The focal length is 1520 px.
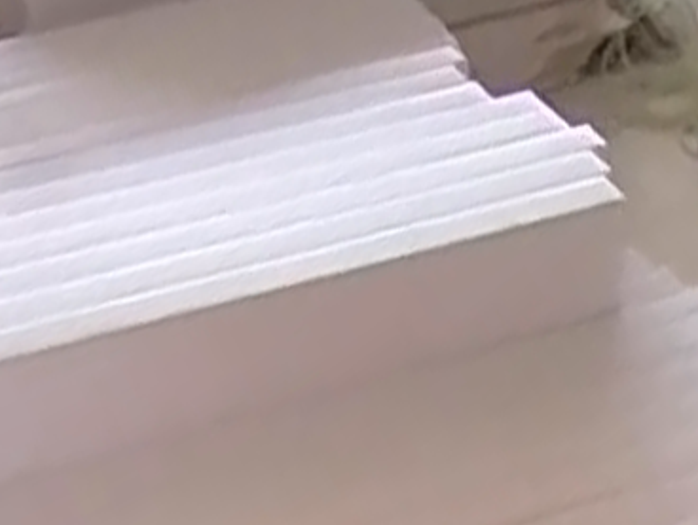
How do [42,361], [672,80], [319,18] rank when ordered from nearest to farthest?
1. [42,361]
2. [319,18]
3. [672,80]

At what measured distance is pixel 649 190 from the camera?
723 millimetres

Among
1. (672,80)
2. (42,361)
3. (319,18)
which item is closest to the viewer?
(42,361)

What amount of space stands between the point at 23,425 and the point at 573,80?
16.01 inches

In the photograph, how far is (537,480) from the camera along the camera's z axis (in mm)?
490

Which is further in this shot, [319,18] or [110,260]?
[319,18]

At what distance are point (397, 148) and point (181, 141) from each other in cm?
8.8

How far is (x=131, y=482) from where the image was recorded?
54.1 centimetres

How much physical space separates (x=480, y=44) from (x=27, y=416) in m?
0.355

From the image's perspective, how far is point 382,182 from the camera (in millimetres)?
553

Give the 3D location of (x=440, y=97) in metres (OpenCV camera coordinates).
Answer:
(0.036, -0.064, 0.596)

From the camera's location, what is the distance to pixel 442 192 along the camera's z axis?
540mm

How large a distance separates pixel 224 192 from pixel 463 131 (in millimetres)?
93

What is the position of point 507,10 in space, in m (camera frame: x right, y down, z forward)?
(0.079, -0.126, 0.764)

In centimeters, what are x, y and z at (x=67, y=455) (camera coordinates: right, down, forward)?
(-9.8, 6.7, 52.6)

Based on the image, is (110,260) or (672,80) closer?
(110,260)

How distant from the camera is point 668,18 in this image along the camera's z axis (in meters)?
0.824

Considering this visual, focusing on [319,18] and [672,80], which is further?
[672,80]

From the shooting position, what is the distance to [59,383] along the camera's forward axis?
1.652 feet

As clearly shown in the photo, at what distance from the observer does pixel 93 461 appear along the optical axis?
532mm

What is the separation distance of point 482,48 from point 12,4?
23.1cm

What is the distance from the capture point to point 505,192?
1.755 feet

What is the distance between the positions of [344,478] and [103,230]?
126 millimetres
